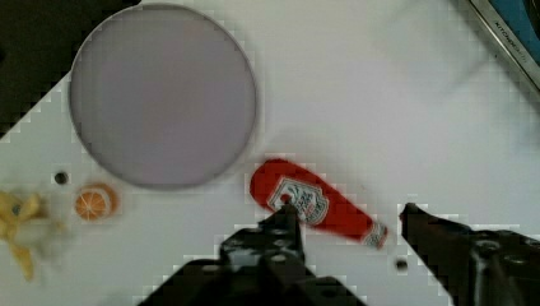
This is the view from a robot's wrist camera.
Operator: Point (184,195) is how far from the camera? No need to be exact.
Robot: approx. 53 centimetres
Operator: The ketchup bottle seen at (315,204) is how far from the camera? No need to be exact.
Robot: approx. 51 centimetres
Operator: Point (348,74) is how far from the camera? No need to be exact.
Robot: approx. 53 centimetres
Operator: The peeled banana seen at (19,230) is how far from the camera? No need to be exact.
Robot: approx. 51 centimetres
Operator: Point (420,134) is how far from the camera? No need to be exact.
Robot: approx. 53 centimetres
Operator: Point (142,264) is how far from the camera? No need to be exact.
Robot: approx. 53 centimetres
